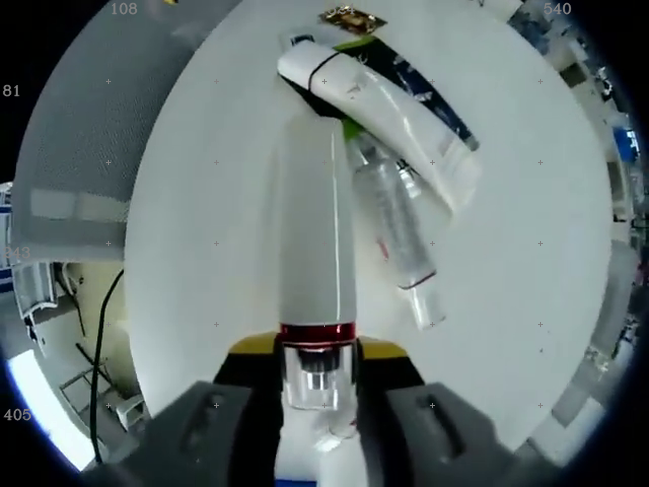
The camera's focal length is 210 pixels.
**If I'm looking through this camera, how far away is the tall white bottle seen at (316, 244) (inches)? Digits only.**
4.3

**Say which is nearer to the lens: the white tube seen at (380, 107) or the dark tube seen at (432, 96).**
white tube

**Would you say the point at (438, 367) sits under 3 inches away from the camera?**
no

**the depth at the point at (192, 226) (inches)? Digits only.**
6.1

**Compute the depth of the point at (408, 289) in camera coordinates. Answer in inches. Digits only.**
5.0

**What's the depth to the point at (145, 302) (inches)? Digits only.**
6.3

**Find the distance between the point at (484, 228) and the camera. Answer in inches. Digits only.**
5.9

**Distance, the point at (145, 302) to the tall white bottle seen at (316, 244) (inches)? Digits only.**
7.9

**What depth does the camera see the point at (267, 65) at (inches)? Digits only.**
5.8

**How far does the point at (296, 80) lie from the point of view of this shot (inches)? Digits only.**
5.1

